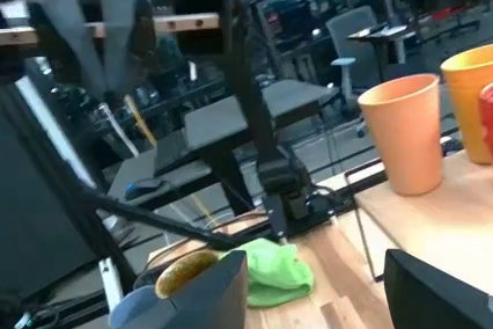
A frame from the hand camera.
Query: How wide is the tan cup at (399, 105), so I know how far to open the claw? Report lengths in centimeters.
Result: About 7.3 centimeters.
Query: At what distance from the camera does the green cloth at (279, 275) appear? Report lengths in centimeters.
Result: About 61.7 centimeters.
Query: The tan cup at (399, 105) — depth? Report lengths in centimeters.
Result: About 39.2 centimeters.
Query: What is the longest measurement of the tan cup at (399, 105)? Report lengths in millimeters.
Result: About 138 millimeters.
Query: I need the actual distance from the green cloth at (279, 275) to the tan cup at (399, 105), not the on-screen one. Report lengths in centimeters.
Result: About 34.0 centimeters.
